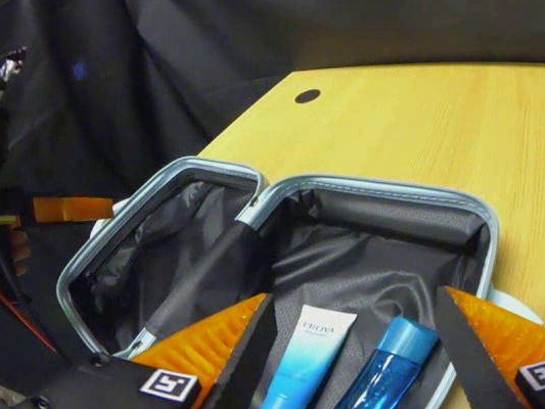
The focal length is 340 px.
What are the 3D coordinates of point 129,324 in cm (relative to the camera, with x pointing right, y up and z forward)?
(-19.4, -18.0, 37.4)

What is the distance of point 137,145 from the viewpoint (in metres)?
0.86

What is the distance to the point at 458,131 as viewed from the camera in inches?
14.72

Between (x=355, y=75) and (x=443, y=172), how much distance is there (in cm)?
34.2

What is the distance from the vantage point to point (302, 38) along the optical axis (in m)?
0.57

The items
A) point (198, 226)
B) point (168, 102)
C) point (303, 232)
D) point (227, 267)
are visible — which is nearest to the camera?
point (227, 267)

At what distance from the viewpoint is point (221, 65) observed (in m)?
0.73

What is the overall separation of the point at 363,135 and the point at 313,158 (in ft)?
0.28

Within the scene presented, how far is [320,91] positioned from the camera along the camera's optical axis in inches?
23.32

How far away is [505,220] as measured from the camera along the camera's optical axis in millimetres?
266

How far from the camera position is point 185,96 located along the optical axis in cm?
86.5

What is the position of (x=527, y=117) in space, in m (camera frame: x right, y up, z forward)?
(0.342, 0.127, 0.331)

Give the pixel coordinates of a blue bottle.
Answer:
(379, 381)

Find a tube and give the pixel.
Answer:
(308, 361)

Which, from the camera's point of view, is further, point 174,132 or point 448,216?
point 174,132

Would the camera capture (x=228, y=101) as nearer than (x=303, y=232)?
No

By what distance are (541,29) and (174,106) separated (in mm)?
878

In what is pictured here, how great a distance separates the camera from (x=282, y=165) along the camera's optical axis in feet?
1.62

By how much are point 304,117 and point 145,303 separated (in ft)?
1.41

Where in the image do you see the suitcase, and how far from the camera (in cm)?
(289, 243), 37.4 cm
